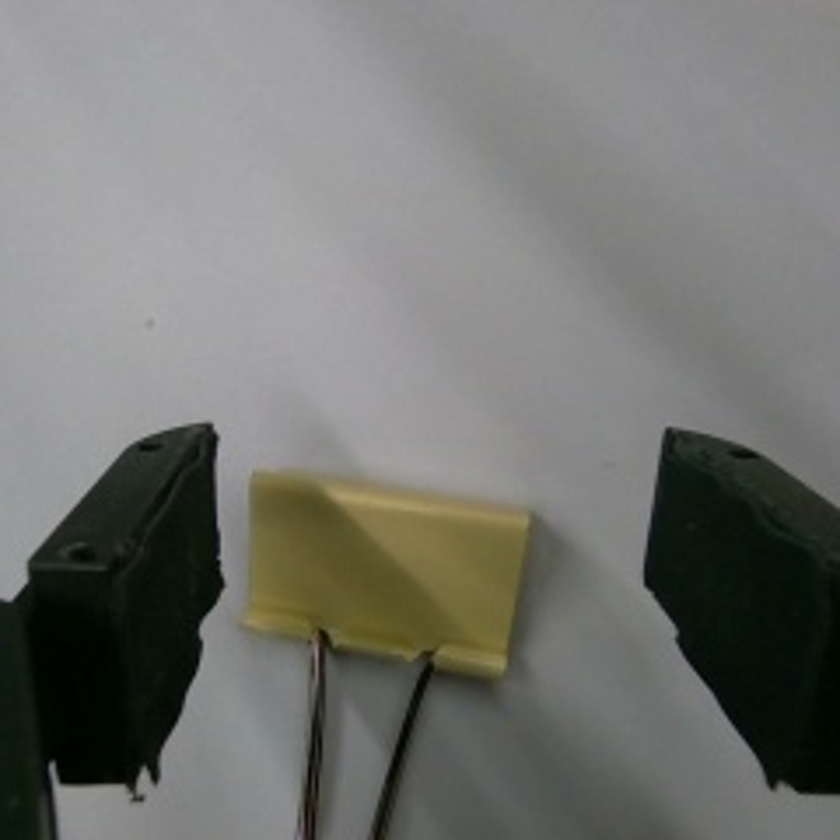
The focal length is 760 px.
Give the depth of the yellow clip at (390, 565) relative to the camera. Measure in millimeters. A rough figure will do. roughly 117 millimetres
